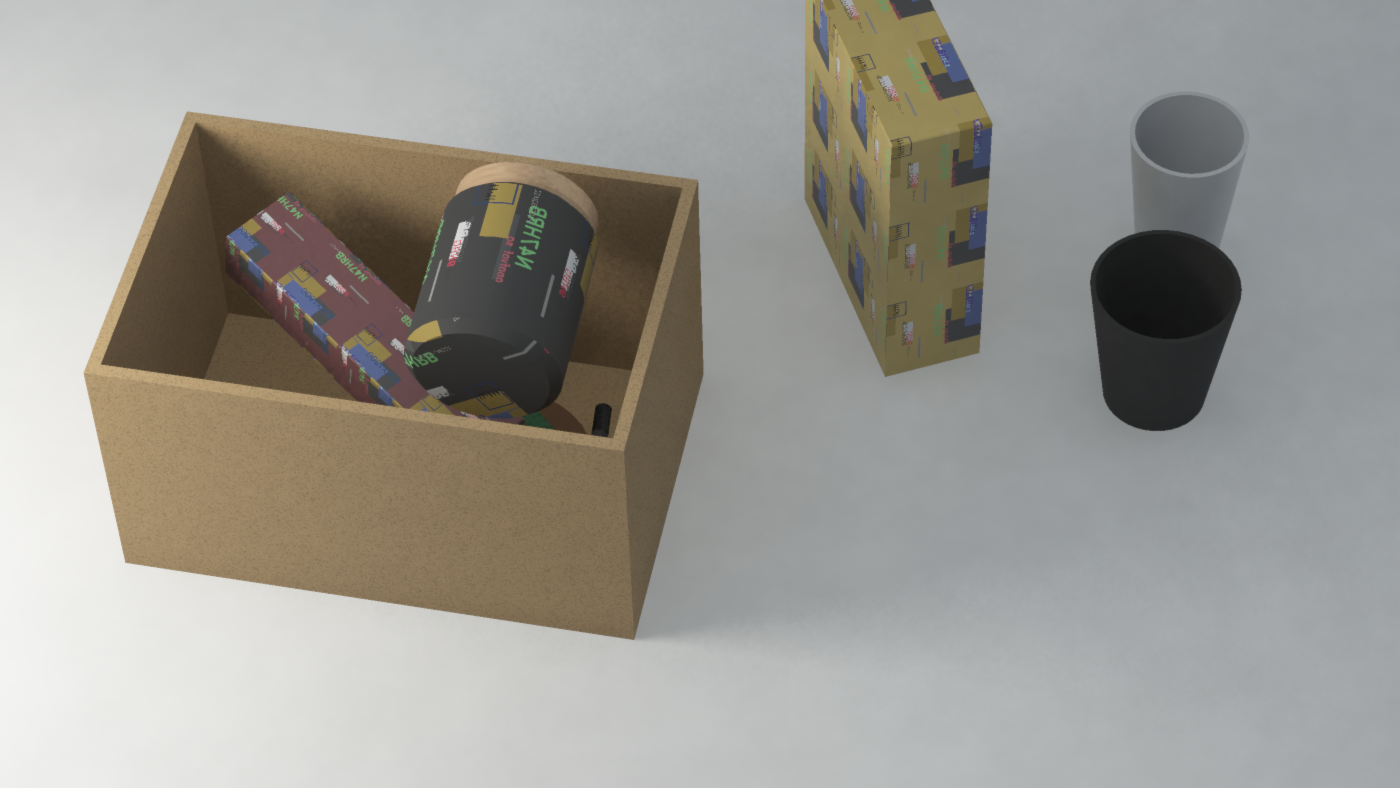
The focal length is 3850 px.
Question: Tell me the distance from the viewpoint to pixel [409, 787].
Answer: Its depth is about 212 cm.

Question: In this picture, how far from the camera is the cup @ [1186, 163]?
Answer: That's 233 cm.

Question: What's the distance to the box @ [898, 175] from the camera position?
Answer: About 216 cm.

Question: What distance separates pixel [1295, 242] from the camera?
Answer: Its depth is about 236 cm.

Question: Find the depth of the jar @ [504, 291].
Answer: Its depth is about 208 cm.

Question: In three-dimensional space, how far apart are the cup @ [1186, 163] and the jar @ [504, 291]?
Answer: roughly 48 cm

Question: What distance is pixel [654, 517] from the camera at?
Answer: About 219 cm.

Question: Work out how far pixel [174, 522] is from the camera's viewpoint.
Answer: That's 218 cm.

